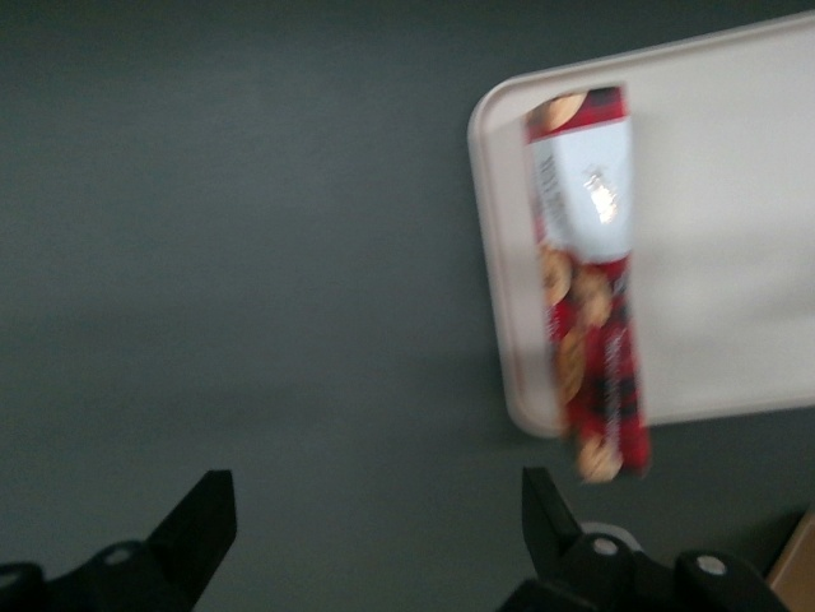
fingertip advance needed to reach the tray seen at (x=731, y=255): 198 mm.
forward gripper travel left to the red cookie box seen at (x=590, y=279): 146 mm.
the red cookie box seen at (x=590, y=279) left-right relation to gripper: Right.
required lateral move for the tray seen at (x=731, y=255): Right.
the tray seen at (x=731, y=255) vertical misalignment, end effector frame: Up: 61 mm.
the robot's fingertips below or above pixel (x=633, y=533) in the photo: Above.
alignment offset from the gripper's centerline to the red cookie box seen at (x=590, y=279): Right: 122 mm; up: 49 mm.
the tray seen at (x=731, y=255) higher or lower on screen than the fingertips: Higher.
